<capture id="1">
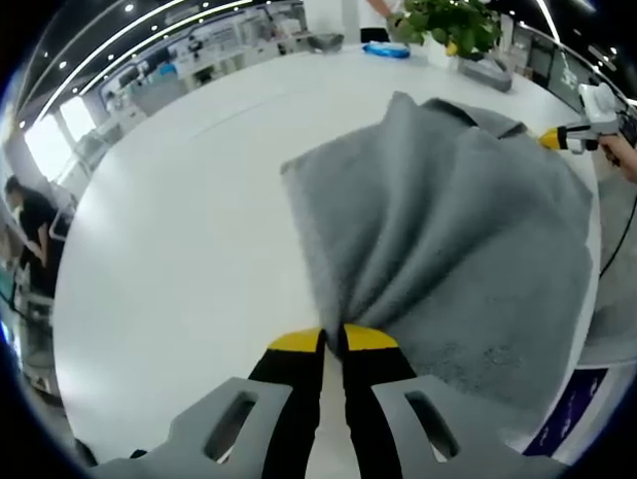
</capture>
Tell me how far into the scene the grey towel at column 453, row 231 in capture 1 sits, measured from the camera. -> About 5.0 inches.
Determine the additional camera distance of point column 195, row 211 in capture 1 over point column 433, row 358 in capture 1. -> Point column 195, row 211 in capture 1 sits 4.4 inches further back.
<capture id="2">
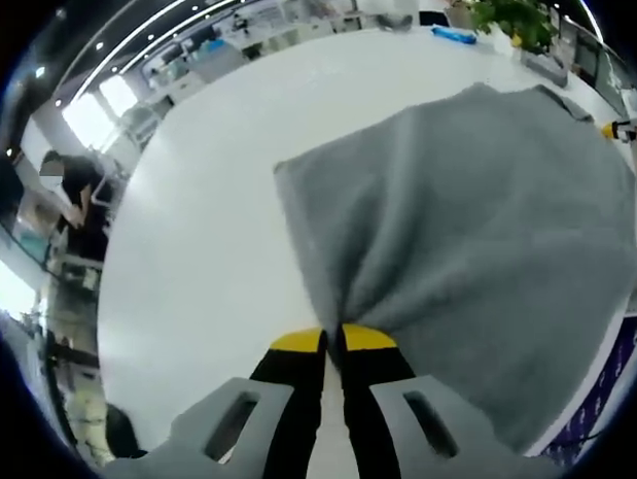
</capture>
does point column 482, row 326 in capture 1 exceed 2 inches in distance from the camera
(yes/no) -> Yes
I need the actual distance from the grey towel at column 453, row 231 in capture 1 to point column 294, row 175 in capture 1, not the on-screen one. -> I get 5.9 inches.
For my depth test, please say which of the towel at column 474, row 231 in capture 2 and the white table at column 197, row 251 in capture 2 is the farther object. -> My answer is the white table.
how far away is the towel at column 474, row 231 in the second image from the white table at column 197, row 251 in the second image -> 9.9 inches or so.
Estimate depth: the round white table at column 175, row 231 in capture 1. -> Estimated at 8.0 inches.
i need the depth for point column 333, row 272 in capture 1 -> Roughly 5.5 inches.
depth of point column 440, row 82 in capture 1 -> 14.2 inches, roughly.
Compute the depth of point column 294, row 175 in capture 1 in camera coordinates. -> It's 8.2 inches away.
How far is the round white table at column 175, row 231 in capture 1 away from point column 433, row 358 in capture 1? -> It's about 10.1 inches.
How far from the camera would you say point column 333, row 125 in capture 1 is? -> Estimated at 10.5 inches.
